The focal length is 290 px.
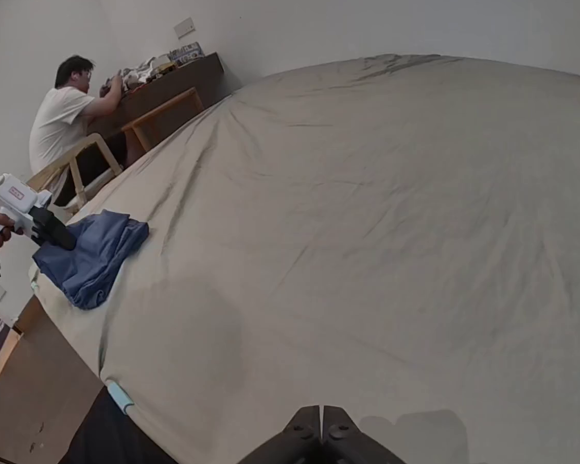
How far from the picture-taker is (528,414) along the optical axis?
0.13 meters

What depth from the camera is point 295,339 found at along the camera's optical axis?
0.25 meters

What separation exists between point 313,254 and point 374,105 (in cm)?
50.4

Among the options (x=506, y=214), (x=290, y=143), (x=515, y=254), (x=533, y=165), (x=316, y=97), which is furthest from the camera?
(x=316, y=97)

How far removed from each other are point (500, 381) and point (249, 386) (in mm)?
207

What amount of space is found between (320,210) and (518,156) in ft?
1.07

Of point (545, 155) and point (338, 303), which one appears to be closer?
point (338, 303)

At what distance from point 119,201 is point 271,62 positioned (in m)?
1.20

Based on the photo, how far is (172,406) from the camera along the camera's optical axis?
0.761 feet

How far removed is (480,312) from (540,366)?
0.07 metres

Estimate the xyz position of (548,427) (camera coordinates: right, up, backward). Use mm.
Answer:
(181, -130, -115)

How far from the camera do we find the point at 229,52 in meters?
1.56

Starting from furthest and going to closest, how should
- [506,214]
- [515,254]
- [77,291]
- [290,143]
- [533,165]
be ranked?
1. [290,143]
2. [77,291]
3. [533,165]
4. [506,214]
5. [515,254]

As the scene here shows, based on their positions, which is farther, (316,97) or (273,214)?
(316,97)

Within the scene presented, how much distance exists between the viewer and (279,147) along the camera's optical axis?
0.59m

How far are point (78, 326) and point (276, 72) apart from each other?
5.137 ft

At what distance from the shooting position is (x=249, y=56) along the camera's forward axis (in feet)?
4.99

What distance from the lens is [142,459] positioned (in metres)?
0.20

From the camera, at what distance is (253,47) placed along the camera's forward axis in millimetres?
1470

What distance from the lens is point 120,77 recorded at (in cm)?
147.8

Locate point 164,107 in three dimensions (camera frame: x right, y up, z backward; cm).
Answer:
(-62.0, 62.6, -130.1)

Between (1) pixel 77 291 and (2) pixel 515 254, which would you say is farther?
(1) pixel 77 291

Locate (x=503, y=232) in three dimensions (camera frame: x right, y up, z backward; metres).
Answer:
(0.228, 0.008, -0.260)
